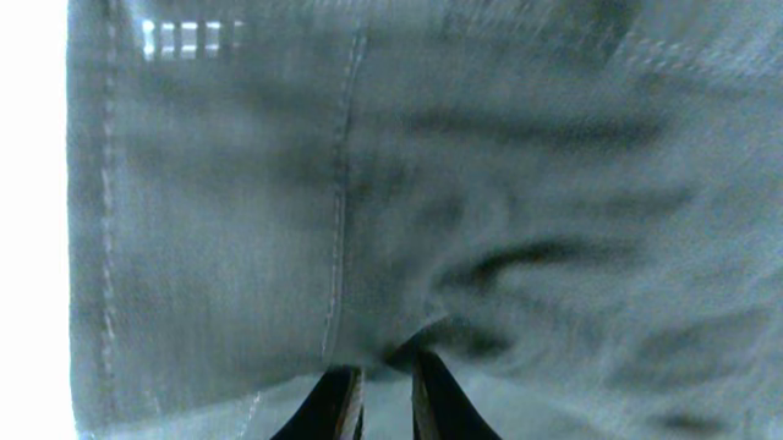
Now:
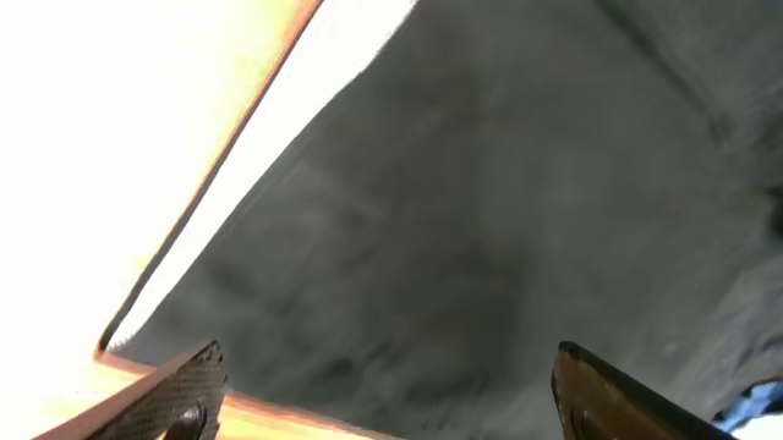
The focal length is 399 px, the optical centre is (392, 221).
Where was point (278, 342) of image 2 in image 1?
out of view
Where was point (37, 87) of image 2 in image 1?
out of view
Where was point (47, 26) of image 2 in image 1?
out of view
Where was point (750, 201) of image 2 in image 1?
out of view
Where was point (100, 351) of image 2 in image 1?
out of view
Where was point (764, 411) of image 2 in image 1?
out of view
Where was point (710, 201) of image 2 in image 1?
out of view
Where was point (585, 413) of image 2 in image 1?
on the gripper
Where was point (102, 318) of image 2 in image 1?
out of view
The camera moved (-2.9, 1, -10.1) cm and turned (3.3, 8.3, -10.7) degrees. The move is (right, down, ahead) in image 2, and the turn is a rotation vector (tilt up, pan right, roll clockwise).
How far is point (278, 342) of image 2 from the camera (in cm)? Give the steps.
Match in image 1: out of view, so can't triangulate
Depth ≈ 19.7 cm
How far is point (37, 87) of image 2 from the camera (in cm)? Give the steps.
Match in image 1: out of view, so can't triangulate
Depth ≈ 12.0 cm
